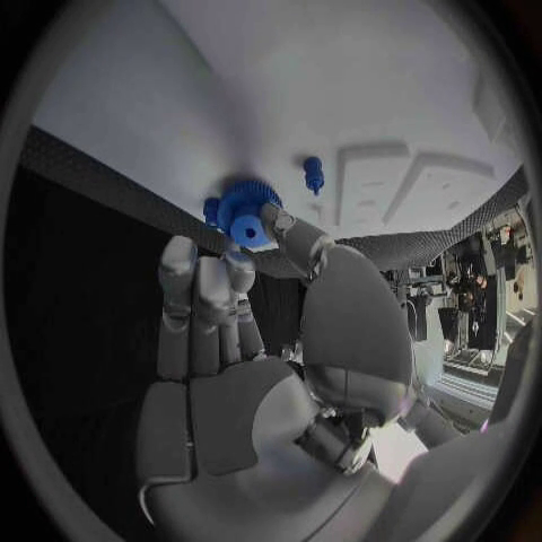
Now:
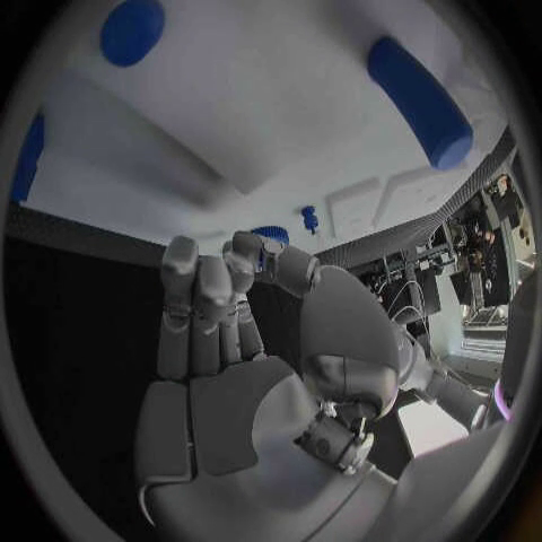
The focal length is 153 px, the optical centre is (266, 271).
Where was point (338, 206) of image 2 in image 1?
[352, 168]
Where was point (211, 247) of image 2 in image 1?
[186, 196]
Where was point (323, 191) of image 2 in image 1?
[337, 136]
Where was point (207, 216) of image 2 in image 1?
[177, 138]
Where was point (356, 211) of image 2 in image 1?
[371, 187]
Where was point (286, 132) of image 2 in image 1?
out of view
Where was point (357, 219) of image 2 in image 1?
[369, 202]
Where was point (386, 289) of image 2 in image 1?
hidden
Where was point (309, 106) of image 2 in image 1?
out of view
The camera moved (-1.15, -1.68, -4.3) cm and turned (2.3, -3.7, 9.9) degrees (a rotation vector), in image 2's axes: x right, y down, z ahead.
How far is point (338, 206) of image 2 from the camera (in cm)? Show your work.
In image 1: (352, 168)
Lens distortion: too large to triangulate
Depth: about 13.0 cm
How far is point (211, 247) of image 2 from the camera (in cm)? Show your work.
In image 1: (186, 196)
Lens distortion: too large to triangulate
Depth: about 18.4 cm
